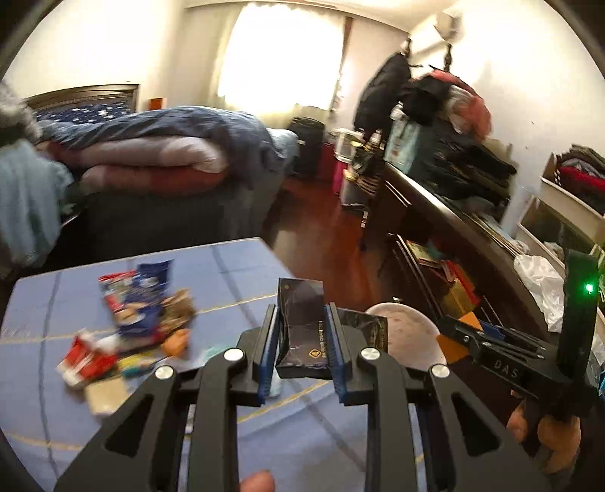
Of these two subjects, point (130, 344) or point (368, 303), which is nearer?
point (130, 344)

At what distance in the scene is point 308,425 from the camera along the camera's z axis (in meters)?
0.193

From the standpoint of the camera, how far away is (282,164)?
1.361 meters

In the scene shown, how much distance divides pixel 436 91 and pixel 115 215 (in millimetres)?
1320

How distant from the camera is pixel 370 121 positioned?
4.678 feet

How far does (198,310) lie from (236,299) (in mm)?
60

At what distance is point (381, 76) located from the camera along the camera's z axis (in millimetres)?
1238

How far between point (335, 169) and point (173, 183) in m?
2.453

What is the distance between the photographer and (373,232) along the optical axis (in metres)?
1.400

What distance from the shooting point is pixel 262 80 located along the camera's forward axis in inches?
93.81

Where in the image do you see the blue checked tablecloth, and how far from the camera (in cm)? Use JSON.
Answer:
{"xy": [235, 273], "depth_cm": 37.7}

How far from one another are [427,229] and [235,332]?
39.69 inches

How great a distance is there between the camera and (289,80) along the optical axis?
2389 millimetres

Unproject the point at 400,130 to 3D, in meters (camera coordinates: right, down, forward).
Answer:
(0.529, -0.661, 1.070)

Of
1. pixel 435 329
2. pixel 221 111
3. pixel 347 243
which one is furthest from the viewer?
pixel 347 243

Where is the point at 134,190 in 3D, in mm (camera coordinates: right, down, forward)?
(-485, -173, 519)

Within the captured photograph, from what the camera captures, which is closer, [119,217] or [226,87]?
[119,217]

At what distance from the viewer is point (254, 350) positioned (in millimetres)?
83
